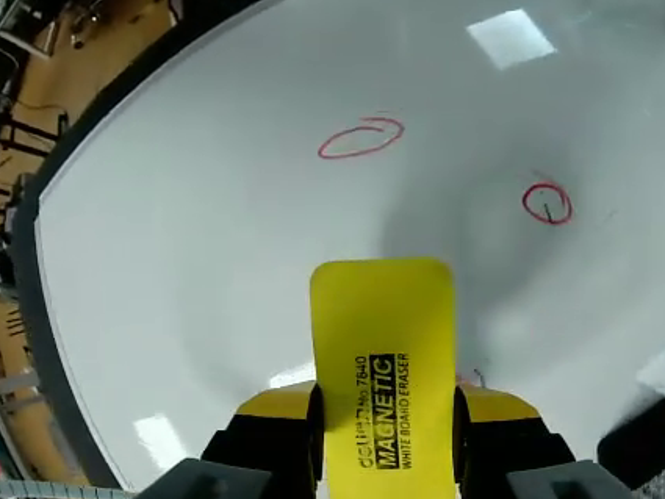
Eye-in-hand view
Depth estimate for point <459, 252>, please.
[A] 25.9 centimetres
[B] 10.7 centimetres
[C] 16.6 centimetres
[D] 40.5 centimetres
C
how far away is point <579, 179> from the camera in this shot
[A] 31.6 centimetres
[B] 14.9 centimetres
B
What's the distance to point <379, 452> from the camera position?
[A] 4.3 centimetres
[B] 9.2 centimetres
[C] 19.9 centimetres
B
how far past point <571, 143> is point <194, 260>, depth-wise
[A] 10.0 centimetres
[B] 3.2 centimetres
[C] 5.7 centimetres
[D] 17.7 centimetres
C
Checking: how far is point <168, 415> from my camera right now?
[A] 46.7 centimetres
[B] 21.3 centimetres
B
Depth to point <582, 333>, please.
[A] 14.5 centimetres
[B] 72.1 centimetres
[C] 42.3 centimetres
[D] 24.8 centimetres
A
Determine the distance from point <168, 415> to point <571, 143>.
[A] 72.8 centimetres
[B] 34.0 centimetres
B
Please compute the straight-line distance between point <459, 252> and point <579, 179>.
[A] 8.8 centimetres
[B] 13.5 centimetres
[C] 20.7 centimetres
A
